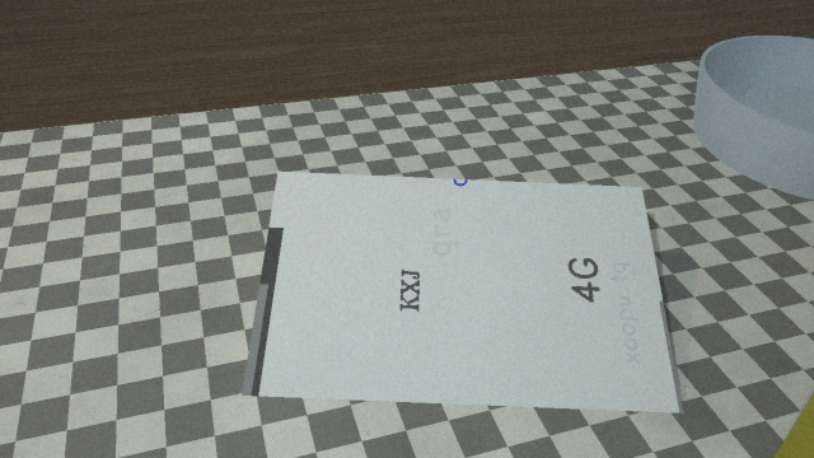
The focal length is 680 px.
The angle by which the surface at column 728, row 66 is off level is 80°.
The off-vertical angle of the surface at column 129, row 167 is 90°.
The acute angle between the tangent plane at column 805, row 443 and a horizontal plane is 90°.
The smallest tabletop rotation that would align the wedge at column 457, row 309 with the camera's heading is 89°.
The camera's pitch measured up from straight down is 53°.
